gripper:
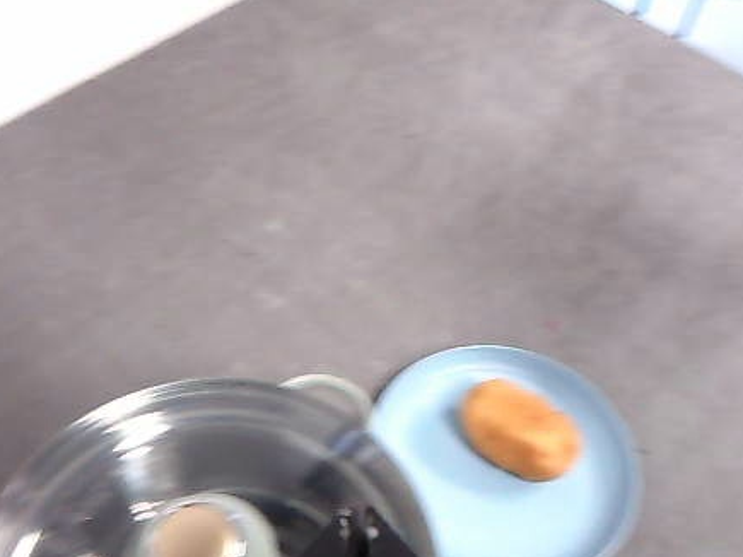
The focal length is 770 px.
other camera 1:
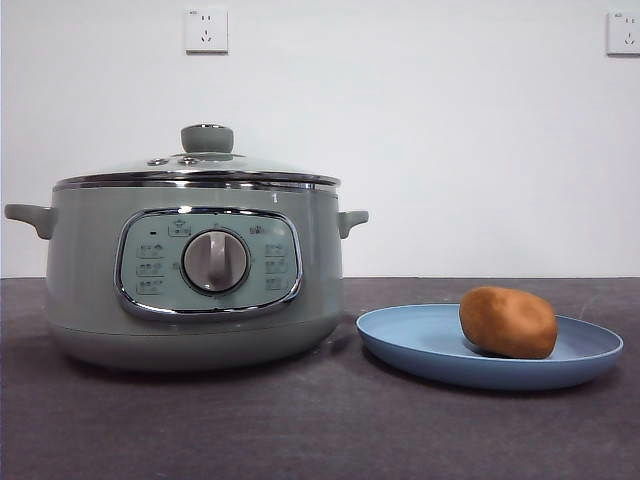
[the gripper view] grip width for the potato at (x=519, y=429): 6.2 cm
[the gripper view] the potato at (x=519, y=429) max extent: 9.7 cm
